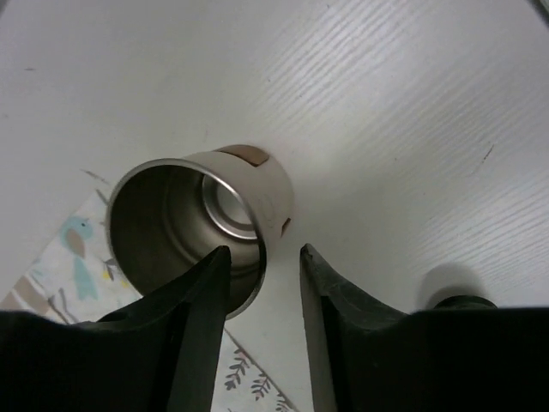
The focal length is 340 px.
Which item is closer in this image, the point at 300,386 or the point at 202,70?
the point at 202,70

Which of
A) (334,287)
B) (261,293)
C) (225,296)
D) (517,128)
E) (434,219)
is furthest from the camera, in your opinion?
(261,293)

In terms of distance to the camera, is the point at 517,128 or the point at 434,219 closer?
the point at 517,128

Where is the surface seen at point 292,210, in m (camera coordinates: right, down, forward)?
(0.010, 0.001, 0.214)

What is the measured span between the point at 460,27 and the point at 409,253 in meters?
0.125

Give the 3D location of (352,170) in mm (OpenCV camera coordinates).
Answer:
(45, -23, 201)

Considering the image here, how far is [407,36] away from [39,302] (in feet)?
1.166

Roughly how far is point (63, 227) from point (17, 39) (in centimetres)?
13.7

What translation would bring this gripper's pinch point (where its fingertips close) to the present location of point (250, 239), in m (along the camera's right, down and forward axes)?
(-0.011, 0.001, 0.071)

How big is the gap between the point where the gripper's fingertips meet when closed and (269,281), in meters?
0.094

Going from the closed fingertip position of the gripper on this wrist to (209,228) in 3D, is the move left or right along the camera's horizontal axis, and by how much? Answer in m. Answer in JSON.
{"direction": "left", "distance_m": 0.036}

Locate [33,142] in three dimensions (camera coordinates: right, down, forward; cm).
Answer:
(-18.3, -4.9, 25.3)

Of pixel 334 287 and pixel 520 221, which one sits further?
pixel 520 221

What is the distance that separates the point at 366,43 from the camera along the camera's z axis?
180mm

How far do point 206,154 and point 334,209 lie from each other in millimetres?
87

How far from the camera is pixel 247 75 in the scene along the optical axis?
199 mm

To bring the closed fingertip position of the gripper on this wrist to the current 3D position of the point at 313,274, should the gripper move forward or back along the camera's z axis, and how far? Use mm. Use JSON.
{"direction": "back", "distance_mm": 41}

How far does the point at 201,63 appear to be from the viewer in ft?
0.670

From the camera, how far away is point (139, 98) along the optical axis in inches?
8.69

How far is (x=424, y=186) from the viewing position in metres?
0.195

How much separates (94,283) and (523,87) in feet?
1.054

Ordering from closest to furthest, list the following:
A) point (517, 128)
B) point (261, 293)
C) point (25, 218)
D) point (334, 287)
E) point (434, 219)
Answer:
1. point (334, 287)
2. point (517, 128)
3. point (434, 219)
4. point (261, 293)
5. point (25, 218)

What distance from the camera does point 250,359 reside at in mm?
264

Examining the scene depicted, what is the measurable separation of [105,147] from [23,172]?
0.273ft

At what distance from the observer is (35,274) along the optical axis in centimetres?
29.4

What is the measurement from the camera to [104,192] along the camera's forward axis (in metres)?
0.250

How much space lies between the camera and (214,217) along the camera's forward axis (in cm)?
21.6
